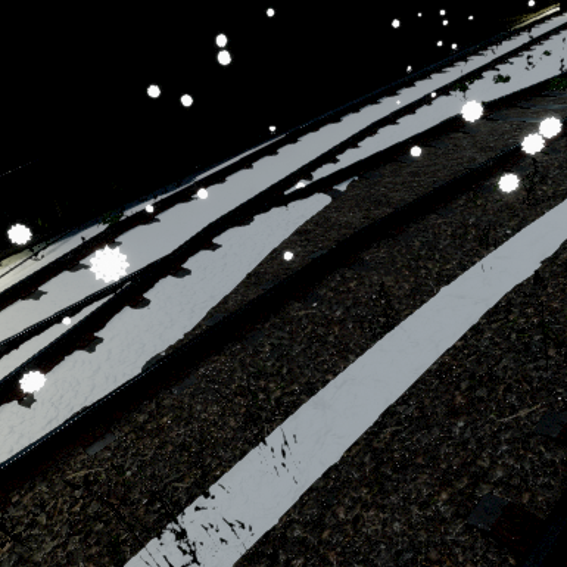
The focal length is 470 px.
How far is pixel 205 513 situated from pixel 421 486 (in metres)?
1.34

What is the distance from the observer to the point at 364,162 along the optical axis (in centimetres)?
766

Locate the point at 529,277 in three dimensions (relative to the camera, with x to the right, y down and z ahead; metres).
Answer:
(2.24, -0.06, 4.22)

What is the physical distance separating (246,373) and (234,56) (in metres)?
10.9

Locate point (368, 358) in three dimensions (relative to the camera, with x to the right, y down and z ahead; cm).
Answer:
(70, 61, 383)

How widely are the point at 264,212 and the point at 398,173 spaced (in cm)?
225

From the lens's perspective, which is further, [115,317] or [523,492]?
[115,317]

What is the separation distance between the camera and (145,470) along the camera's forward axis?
3288 millimetres

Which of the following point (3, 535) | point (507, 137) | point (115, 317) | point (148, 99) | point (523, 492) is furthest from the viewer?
point (148, 99)

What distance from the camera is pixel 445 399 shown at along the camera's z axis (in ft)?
10.4

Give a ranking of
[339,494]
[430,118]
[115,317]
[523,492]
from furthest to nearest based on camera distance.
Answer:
[430,118] → [115,317] → [339,494] → [523,492]

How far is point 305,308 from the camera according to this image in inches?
177

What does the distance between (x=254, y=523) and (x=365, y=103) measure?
39.6ft

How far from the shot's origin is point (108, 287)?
5.64m

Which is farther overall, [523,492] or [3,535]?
[3,535]

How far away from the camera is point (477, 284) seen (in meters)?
4.35

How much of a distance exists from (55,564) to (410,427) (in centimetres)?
231

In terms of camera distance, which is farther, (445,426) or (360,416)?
(360,416)

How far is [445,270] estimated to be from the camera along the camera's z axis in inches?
183

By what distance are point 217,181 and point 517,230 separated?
5700 mm

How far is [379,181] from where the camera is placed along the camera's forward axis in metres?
7.22

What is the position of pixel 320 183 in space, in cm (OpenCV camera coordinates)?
(58, -156, 729)

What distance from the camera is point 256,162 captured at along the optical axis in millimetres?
9885
